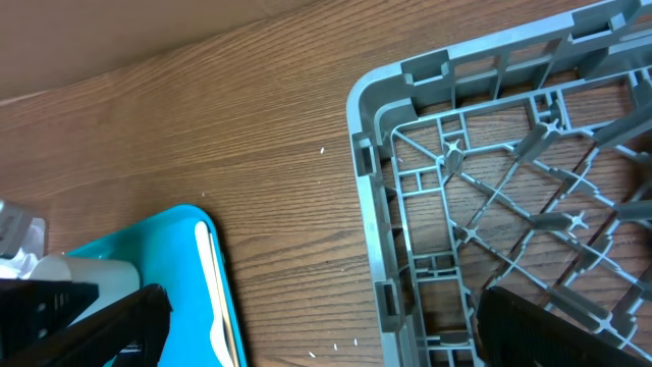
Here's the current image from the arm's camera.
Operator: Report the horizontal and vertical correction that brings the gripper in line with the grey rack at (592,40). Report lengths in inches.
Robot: Move 6.1 in right and 2.6 in up to align with the grey rack.
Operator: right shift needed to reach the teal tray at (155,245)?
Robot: No.
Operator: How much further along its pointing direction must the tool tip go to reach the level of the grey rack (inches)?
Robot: 5.4 in from the fingertips.
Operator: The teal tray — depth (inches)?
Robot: Around 15.7 in.
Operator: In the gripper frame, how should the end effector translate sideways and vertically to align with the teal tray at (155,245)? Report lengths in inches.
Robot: In the gripper frame, pointing the fingers straight at the teal tray at (155,245) calls for a shift of 8.1 in left and 6.4 in down.
